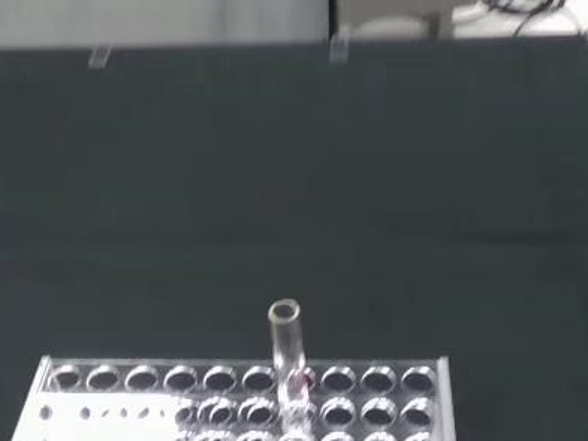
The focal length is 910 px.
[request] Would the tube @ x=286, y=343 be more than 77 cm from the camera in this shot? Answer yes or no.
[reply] no
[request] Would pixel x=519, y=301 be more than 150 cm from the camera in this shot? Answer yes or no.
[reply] no
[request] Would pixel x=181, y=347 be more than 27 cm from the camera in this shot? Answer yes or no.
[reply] yes
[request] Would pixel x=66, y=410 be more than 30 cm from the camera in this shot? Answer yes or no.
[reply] yes
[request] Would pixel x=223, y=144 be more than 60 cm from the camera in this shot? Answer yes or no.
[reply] yes
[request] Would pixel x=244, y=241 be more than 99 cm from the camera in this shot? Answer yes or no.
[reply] no
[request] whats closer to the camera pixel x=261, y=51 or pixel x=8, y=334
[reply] pixel x=8, y=334
